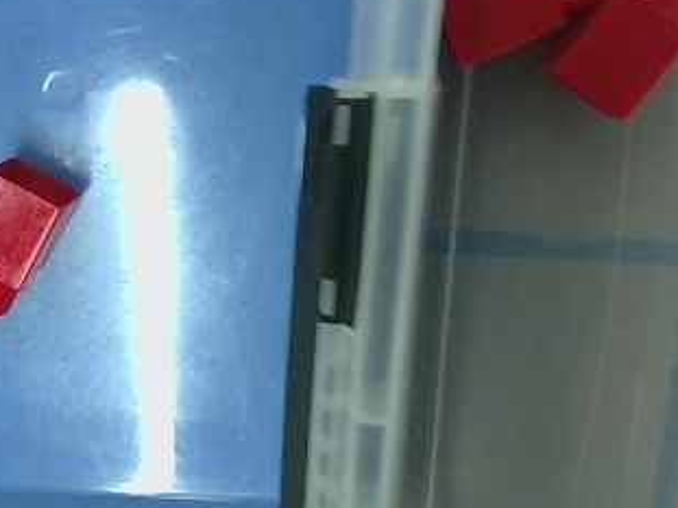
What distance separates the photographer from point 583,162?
41.6 centimetres

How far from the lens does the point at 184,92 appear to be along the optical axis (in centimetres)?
41.0

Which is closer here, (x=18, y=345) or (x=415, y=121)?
(x=415, y=121)

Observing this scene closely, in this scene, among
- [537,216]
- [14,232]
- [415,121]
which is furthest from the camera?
[537,216]

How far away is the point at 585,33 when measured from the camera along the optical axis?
0.373 m

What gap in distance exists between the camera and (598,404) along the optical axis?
1.445ft

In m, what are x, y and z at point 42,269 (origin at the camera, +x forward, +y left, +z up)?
(0.428, 0.127, -0.007)

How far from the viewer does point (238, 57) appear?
40.6cm

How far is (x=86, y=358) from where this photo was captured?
0.437m

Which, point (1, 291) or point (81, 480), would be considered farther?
point (81, 480)

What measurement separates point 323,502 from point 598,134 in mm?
230

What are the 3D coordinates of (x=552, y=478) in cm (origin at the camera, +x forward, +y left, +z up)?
(44.8, -9.2, -9.7)

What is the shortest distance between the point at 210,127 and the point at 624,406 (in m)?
0.211

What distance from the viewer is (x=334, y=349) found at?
0.231 m

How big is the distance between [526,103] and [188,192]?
14.3 cm

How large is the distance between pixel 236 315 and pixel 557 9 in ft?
0.584

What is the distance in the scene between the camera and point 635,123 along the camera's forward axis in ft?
1.353

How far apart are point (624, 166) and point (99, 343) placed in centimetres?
23.2

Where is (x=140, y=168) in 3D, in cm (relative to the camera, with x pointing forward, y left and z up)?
(41.7, 8.3, 3.6)

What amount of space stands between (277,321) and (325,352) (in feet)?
0.652

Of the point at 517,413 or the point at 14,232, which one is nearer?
the point at 14,232

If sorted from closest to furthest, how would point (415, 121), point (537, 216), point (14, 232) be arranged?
point (415, 121) → point (14, 232) → point (537, 216)

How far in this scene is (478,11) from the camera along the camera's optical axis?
0.374 m
